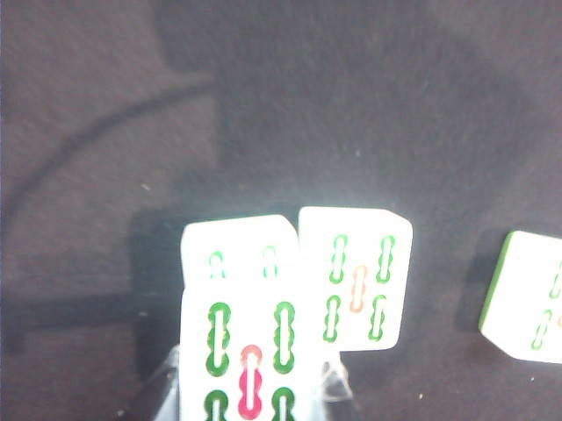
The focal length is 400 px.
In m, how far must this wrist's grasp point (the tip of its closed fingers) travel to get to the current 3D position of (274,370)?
0.006

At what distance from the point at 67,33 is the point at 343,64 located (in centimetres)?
8.4

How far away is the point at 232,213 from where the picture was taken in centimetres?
13.6

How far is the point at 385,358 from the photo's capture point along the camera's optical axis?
0.527 ft

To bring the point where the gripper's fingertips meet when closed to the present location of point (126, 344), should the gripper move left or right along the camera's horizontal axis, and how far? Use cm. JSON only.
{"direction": "left", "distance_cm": 4.7}

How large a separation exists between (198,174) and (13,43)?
0.063 m

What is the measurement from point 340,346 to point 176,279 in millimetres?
60

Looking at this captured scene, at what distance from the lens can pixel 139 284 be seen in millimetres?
135

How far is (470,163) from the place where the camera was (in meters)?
0.150

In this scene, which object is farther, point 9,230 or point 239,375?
point 9,230

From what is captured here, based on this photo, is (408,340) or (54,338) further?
(408,340)

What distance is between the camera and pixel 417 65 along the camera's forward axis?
5.43 inches

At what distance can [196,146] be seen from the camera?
129 millimetres

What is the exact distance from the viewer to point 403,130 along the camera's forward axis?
142mm

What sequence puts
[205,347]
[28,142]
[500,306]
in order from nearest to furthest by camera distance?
[205,347], [28,142], [500,306]

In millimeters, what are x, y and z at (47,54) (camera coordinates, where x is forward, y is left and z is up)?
(116, 70, 46)

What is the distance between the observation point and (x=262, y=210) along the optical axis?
13.7 cm

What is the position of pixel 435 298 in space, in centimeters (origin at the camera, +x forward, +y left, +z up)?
(15.9, -5.8, -3.5)

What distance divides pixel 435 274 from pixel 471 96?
0.224 feet

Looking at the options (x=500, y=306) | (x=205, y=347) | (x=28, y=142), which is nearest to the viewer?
(x=205, y=347)

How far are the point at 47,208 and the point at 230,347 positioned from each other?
7.6cm

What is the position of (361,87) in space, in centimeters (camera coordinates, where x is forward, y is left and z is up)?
(13.5, -2.5, 4.2)

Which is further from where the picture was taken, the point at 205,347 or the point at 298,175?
the point at 298,175

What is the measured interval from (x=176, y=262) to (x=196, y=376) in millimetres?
51

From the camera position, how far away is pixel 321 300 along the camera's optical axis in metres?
0.127

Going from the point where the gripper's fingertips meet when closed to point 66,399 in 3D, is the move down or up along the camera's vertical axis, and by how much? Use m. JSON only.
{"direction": "down", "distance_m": 0.028}

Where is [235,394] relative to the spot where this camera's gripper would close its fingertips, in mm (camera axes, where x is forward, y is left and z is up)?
(-1, 3, -5)
